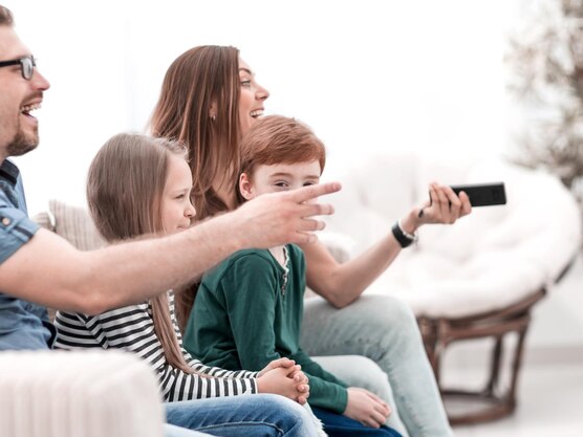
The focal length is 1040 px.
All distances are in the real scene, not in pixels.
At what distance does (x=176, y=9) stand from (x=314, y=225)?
333cm

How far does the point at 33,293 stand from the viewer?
131cm

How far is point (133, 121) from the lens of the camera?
14.7 ft

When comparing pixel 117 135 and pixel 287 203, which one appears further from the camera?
pixel 117 135

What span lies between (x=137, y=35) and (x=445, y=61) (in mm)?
1407

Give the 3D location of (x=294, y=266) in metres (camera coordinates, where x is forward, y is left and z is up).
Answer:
(2.04, -0.01, -0.09)

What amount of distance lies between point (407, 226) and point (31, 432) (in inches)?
48.4

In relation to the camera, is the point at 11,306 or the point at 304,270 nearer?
the point at 11,306

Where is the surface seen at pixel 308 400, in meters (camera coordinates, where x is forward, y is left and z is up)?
(1.87, -0.03, -0.33)

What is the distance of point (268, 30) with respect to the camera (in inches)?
184

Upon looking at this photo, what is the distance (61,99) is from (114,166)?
8.69 ft

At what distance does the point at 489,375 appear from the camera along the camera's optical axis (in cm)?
439

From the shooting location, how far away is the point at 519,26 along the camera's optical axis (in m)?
4.56

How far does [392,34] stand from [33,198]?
181 centimetres

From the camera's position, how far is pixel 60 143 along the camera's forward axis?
417cm

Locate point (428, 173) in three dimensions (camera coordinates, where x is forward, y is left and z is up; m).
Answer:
(4.11, -0.54, 0.18)

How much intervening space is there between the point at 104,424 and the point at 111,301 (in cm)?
31

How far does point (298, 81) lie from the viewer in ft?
15.5

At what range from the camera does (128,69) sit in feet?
14.7

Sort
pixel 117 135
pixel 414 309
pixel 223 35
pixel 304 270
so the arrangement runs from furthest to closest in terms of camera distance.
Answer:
1. pixel 223 35
2. pixel 414 309
3. pixel 304 270
4. pixel 117 135

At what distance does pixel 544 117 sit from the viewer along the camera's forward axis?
465 centimetres

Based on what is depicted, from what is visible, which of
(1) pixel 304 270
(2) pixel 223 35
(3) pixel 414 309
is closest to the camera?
(1) pixel 304 270

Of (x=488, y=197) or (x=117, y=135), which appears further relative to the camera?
(x=488, y=197)
